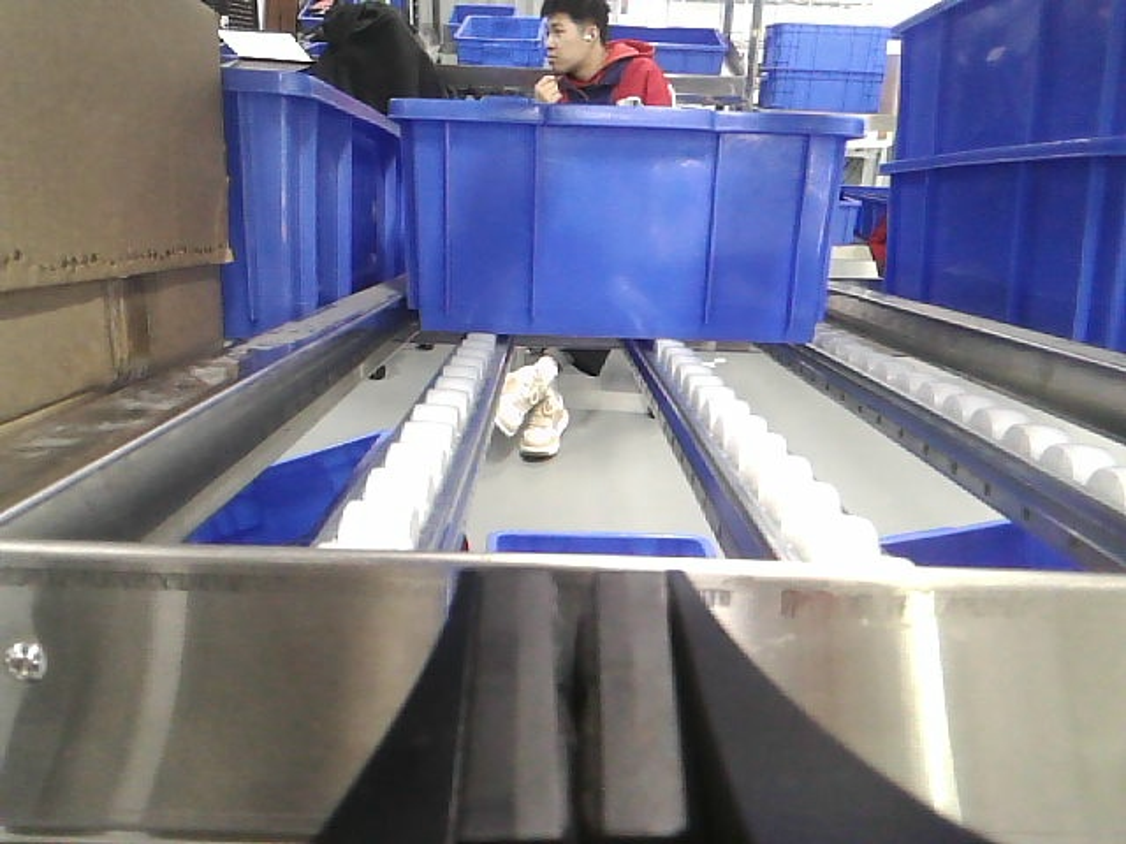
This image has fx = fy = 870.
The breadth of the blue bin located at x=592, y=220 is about 0.169 m.
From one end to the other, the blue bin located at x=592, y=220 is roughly 0.321 m.
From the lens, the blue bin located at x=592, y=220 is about 0.667 m away.
